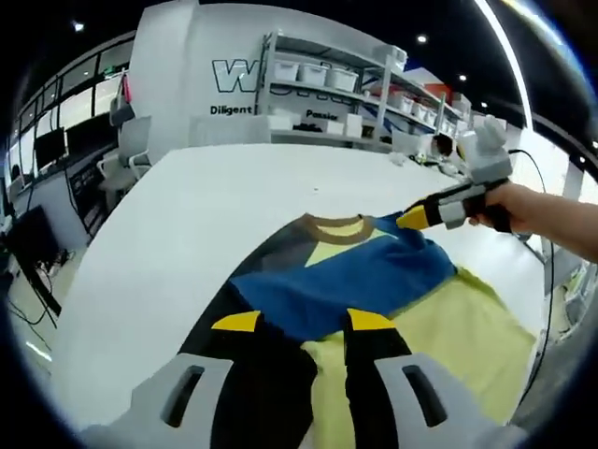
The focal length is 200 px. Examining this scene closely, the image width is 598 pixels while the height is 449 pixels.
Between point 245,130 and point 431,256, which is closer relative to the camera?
point 431,256

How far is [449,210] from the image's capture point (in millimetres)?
194

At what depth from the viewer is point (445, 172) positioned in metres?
1.128

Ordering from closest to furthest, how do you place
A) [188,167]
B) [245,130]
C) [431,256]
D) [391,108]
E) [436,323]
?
[436,323], [431,256], [188,167], [245,130], [391,108]

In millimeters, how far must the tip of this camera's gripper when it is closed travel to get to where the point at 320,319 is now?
58

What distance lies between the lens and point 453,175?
1106 mm

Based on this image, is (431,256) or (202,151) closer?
(431,256)

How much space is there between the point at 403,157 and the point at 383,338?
3.874 feet

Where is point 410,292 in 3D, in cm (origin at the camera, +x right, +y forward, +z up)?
(13.5, 21.4, -8.6)

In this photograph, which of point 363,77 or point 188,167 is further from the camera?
point 363,77

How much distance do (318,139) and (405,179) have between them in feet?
7.100

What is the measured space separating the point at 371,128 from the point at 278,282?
9.782 ft

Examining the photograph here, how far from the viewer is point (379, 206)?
0.440 m

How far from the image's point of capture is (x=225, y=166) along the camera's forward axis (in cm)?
55.9

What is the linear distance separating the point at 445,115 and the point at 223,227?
487.2 cm

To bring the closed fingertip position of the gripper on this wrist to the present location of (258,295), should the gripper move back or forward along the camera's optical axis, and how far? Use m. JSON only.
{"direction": "forward", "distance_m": 0.055}

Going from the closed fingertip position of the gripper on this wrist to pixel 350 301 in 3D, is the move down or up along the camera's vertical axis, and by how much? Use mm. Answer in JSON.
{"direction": "down", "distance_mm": 30}

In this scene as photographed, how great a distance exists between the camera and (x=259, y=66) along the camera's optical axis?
1880 millimetres

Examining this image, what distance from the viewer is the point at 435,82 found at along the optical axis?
9.442ft

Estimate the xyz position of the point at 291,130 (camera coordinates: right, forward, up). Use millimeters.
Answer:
(-119, 1918, 978)

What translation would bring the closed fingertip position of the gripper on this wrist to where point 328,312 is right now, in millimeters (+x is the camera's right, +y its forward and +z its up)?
(26, 47, -33)

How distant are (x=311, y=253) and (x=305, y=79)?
2.154m

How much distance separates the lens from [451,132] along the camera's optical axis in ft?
9.769

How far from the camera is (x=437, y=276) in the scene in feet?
0.780

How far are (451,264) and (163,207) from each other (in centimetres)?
53.7

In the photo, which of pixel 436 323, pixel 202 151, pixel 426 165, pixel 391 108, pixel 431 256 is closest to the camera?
pixel 436 323

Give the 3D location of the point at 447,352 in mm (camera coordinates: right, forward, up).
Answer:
(158, 139, -141)
